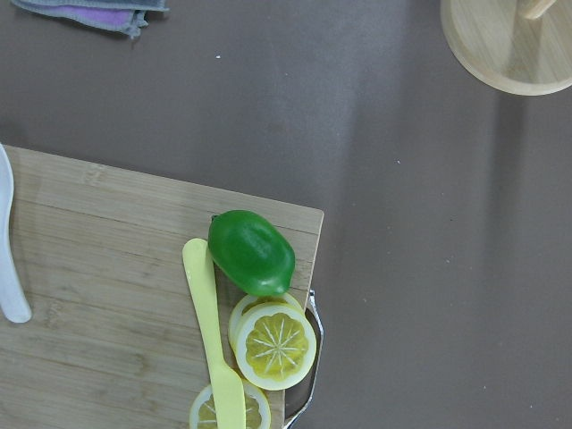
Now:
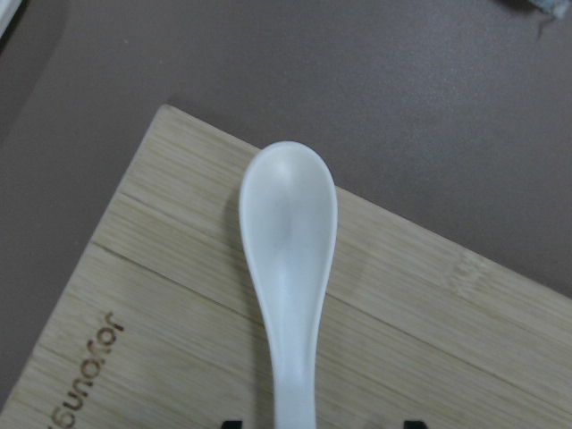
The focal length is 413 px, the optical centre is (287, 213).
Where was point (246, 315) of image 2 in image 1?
out of view
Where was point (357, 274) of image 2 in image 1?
[37, 187]
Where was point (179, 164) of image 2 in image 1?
out of view
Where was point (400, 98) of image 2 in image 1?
[62, 98]
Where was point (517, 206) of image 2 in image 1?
[132, 138]
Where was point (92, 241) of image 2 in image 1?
out of view
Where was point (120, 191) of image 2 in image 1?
out of view
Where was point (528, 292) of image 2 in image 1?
[126, 176]
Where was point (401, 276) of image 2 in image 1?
[60, 183]
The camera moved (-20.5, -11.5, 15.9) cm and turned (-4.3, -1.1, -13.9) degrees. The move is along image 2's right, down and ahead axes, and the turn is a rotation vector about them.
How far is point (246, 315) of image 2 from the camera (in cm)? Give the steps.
Match in image 1: out of view, so can't triangulate
Estimated depth ≈ 16.3 cm
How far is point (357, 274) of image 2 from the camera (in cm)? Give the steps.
Match in image 1: (37, 187)
Lens distortion: small
With the camera's turn undone = (37, 187) rotated by (4.3, 1.1, 13.9) degrees = (62, 98)
Disparity in x = 62 − 357 = -295 px
Pixels from centre = 62 − 287 = -225 px
Depth = (focal length × move right − pixels from centre × move ahead) / disparity = (413 × (-20.5) − (-225) × 15.9) / (-295) = (-8466.5 − (-3577.5)) / (-295) = -4889 / (-295) = 16.6 cm
